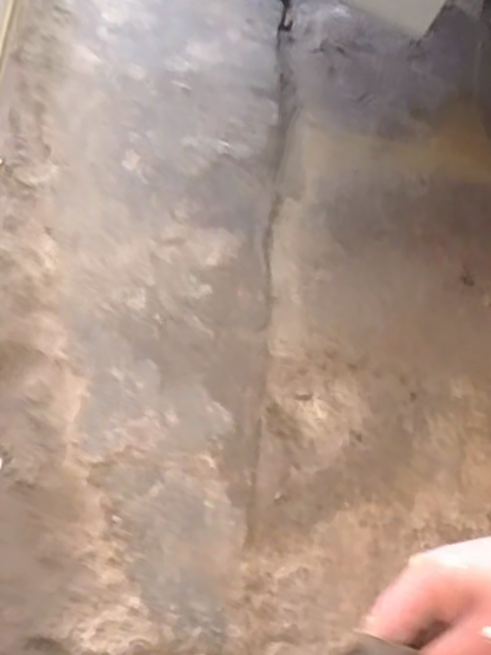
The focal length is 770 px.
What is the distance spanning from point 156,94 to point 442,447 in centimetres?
85.4

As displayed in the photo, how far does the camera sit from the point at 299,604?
1167 mm

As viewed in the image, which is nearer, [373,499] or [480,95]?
[373,499]

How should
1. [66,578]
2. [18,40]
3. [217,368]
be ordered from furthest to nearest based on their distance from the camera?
[18,40], [217,368], [66,578]

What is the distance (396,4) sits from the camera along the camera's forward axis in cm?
128.2

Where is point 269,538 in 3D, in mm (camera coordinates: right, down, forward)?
(39, 341, 1214)

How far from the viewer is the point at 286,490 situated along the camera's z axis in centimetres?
124.9

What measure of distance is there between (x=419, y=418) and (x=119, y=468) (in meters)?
0.519

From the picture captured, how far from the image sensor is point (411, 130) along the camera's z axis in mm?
1622

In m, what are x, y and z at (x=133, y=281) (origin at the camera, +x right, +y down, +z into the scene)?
(-0.201, -0.075, 1.415)

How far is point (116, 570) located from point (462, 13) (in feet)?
4.415

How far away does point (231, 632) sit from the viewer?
1.144m

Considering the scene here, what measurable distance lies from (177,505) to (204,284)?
1.336 ft

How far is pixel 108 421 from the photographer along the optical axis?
1.303 meters

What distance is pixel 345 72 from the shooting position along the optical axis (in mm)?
1679

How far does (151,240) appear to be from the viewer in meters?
1.448

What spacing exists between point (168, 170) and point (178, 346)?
358 mm

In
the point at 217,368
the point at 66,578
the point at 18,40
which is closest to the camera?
the point at 66,578

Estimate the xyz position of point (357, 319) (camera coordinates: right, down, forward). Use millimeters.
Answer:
(195, -9, 1377)

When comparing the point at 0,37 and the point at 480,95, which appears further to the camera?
the point at 0,37

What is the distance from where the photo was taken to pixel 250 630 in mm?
1147

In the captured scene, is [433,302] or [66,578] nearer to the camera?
[66,578]

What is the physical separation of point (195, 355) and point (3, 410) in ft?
1.121
